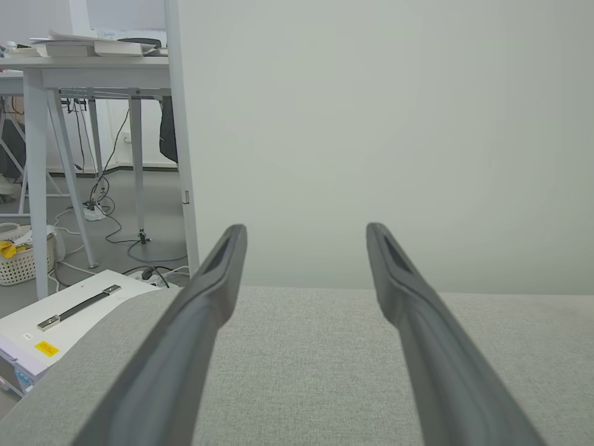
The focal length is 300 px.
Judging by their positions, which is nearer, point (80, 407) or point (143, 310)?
point (80, 407)

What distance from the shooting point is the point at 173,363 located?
0.210 feet

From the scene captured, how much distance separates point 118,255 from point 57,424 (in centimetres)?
119.8

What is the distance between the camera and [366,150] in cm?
56.5

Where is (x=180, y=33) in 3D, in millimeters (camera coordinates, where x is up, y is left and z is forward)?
(334, 204, 512)

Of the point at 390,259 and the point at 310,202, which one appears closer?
the point at 390,259

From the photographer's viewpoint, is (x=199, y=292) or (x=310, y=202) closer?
(x=199, y=292)

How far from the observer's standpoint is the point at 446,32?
49.5cm

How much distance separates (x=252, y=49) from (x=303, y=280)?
1.507 feet

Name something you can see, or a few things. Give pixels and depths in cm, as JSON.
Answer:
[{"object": "laundry basket", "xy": [15, 254], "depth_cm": 102.0}]

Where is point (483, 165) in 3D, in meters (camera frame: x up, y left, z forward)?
(0.108, -0.351, 0.565)

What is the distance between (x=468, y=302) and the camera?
45.4cm

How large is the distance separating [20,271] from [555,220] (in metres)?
1.596

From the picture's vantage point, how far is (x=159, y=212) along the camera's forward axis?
1860 mm

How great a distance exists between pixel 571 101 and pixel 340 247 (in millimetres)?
495

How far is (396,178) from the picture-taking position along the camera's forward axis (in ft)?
1.901

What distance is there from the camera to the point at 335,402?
0.292 meters

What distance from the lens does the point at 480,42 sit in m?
0.497
